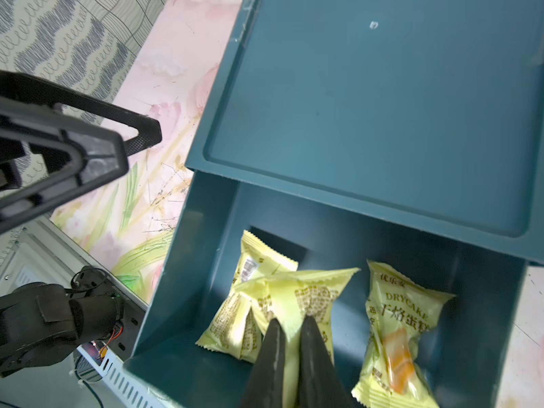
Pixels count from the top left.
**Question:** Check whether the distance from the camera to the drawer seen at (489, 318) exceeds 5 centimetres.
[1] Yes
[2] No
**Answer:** 1

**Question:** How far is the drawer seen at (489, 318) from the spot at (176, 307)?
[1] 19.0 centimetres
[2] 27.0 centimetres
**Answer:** 1

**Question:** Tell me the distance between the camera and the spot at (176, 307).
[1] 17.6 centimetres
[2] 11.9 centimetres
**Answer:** 1

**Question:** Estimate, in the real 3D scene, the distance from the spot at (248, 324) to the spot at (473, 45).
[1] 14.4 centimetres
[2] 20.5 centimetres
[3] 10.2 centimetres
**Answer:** 2

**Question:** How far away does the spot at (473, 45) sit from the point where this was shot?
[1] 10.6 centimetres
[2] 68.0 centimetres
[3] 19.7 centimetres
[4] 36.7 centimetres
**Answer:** 1

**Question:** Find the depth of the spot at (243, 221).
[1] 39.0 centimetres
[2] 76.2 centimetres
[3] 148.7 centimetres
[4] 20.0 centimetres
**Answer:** 4

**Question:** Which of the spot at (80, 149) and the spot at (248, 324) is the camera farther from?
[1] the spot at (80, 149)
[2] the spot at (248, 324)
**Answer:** 2

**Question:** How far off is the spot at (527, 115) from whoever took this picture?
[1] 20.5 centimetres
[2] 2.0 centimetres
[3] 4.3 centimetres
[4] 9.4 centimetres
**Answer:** 4

